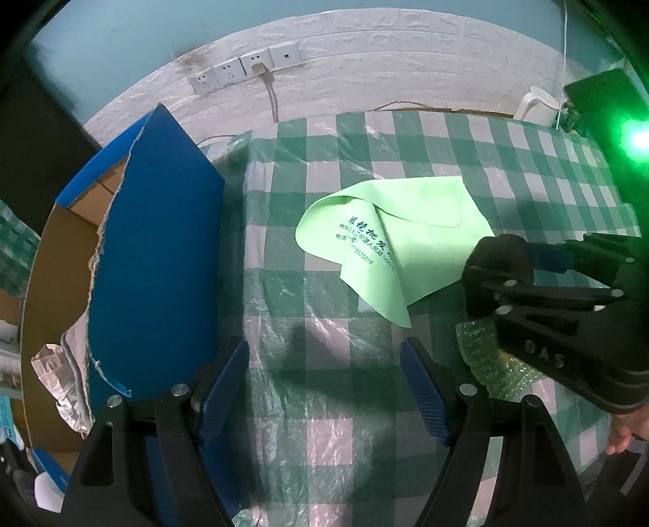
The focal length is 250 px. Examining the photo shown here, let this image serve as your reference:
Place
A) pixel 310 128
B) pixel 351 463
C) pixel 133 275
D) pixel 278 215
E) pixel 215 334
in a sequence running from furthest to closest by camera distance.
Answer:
pixel 310 128
pixel 278 215
pixel 215 334
pixel 351 463
pixel 133 275

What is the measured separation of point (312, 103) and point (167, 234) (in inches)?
29.52

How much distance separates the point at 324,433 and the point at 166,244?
159 mm

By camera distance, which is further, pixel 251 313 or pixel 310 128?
pixel 310 128

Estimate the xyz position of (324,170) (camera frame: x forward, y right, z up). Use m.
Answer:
(0.210, 0.001, 0.092)

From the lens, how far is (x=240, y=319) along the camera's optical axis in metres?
0.169

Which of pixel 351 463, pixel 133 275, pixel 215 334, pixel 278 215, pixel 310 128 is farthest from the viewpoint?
pixel 310 128

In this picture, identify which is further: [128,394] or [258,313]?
[258,313]

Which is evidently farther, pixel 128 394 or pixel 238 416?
pixel 238 416

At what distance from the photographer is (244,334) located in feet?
0.521

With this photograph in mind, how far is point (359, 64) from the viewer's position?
532 mm

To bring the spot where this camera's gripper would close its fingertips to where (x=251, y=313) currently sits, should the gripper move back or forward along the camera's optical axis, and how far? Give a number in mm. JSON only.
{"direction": "forward", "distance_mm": 33}

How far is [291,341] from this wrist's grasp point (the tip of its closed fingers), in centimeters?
3.9

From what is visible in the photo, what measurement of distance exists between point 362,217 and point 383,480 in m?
0.189

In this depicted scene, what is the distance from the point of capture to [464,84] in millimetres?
552

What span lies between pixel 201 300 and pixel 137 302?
65mm

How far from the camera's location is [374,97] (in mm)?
650

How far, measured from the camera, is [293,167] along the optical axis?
210 mm

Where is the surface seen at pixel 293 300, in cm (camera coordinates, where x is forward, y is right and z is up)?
(17.1, -2.1, -1.9)

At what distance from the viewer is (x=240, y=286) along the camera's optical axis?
0.178 meters

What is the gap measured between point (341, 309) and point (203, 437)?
4.93 inches

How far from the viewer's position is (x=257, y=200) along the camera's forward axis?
0.195 meters

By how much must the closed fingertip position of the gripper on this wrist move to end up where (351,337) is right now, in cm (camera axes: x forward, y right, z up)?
(3.4, 1.9, -0.9)

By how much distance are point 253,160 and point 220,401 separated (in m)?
0.206

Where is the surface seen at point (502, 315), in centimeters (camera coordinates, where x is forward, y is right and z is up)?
(8.0, 7.2, -1.7)

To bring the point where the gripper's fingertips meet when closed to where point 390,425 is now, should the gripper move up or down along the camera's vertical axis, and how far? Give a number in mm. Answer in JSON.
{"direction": "down", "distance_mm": 69}

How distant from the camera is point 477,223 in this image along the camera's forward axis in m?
0.186
